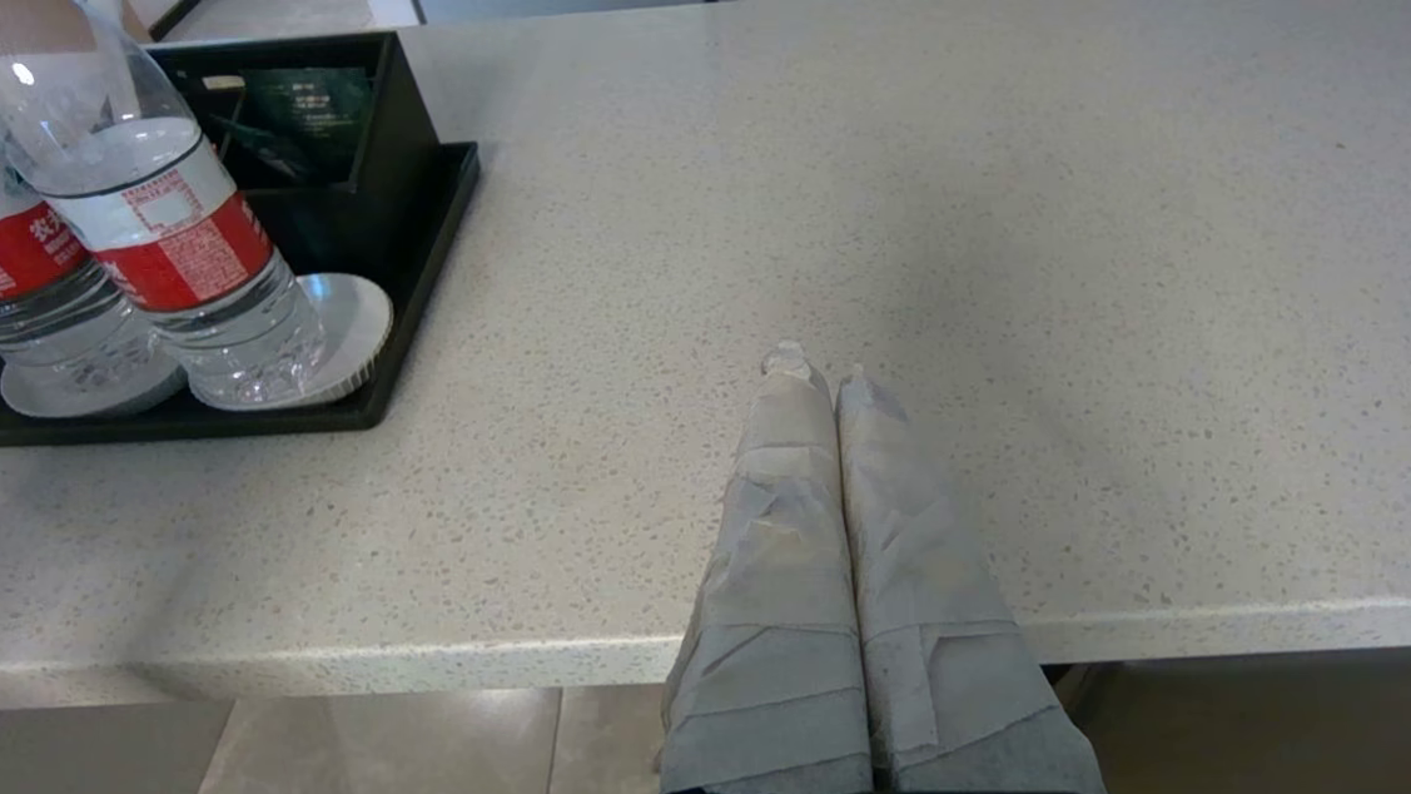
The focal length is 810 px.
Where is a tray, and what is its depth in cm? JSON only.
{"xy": [405, 271], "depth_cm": 46.4}
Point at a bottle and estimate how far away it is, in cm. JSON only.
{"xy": [76, 98], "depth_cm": 30.8}
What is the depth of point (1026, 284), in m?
0.428
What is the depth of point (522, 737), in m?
1.127
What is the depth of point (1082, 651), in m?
0.322
